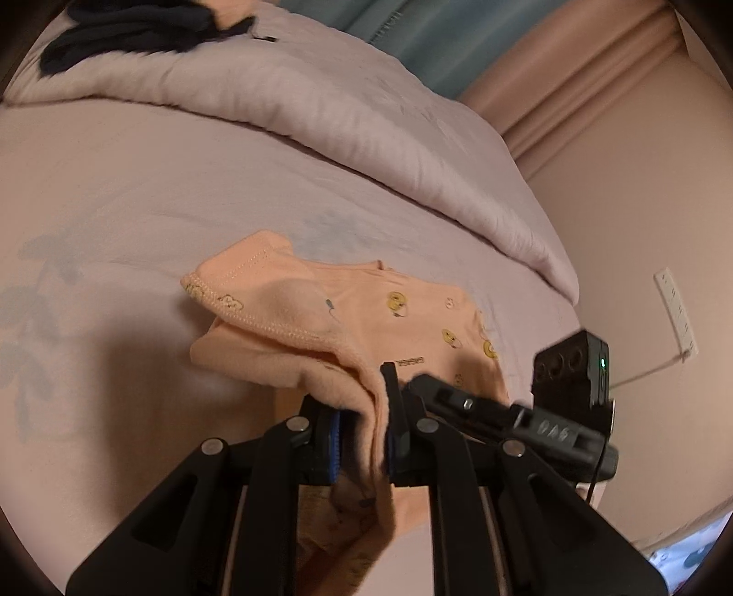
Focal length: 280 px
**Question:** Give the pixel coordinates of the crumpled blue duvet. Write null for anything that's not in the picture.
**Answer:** null

**Question:** Point (x=354, y=458) is how far from the camera, in inches? A rough figure will do.
**Answer:** 3 inches.

**Question:** Calculate the distance from point (x=155, y=381) to the rolled pale duvet at (x=348, y=119). I need it in inches. A rough figure will do. Write null for anything that's not in the picture.
**Answer:** 14 inches.

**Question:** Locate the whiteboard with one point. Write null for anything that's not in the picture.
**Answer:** null

